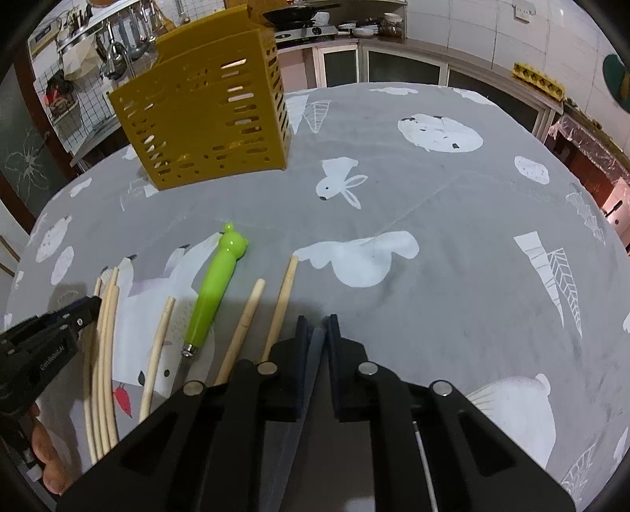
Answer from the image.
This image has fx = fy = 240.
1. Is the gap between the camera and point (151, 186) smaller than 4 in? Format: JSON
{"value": false}
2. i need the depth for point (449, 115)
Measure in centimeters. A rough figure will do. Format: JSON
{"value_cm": 25}
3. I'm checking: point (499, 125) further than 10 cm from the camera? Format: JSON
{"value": true}
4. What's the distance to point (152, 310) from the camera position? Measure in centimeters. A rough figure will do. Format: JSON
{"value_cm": 14}
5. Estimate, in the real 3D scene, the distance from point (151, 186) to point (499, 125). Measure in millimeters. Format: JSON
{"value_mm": 483}
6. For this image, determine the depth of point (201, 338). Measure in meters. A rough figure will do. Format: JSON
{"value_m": 0.12}
